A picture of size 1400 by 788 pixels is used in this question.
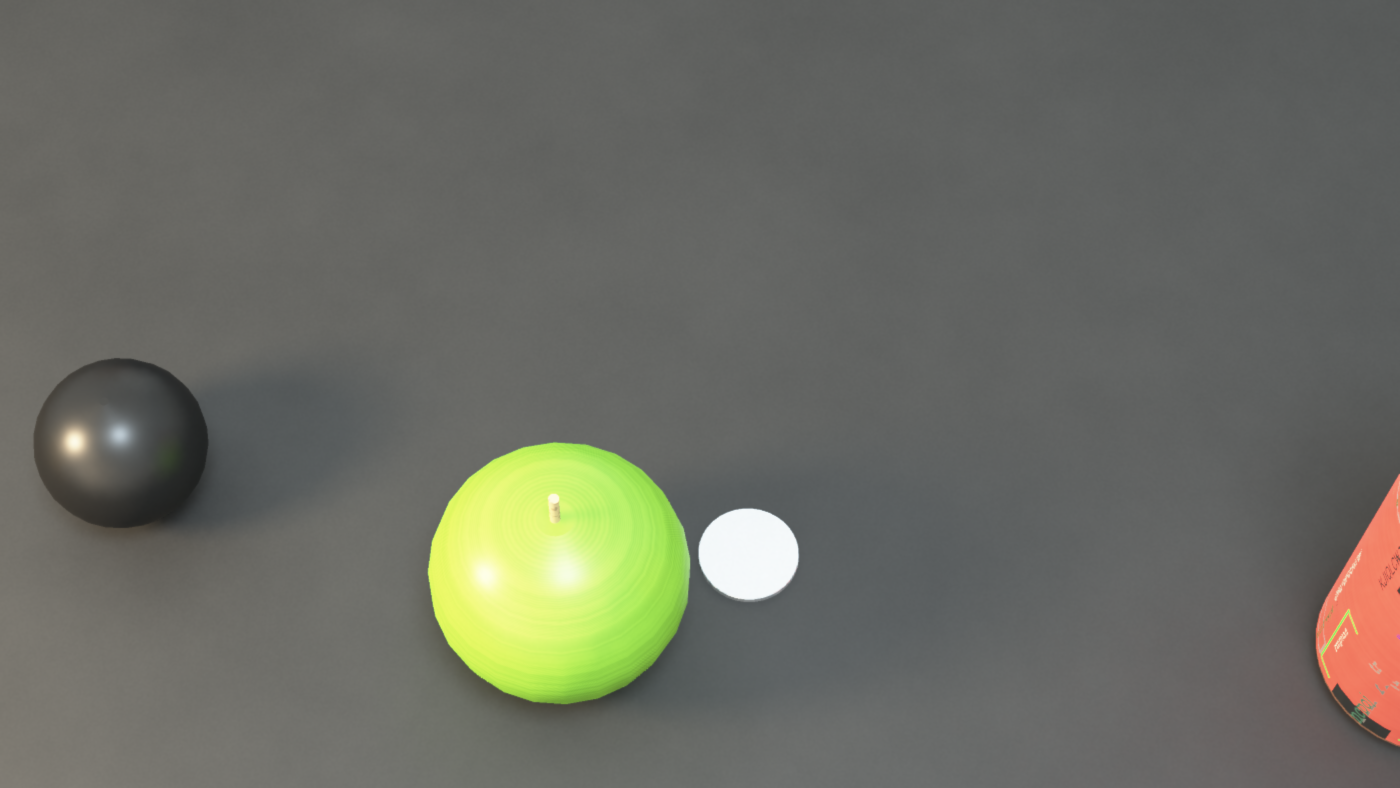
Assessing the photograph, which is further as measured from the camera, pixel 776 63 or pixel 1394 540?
pixel 776 63

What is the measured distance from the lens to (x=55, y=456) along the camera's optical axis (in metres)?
0.57

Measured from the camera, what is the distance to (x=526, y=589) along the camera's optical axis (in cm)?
53.9

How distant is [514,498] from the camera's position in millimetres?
547

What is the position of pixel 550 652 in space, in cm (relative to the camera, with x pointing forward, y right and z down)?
(54.2, -3.4, 6.0)

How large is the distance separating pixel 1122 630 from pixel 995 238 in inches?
4.74

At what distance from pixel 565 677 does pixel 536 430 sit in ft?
0.31

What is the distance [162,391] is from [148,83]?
13.1 cm

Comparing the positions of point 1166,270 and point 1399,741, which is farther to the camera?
point 1166,270

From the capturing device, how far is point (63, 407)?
0.58m

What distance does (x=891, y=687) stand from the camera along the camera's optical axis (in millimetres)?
586

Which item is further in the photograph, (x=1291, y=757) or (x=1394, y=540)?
(x=1291, y=757)

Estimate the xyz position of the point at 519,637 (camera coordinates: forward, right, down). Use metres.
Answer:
(0.541, -0.041, 0.056)

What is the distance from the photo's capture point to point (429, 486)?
61.2cm

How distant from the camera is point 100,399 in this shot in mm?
574

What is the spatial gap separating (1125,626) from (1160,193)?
0.13 metres

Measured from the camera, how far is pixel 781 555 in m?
0.60
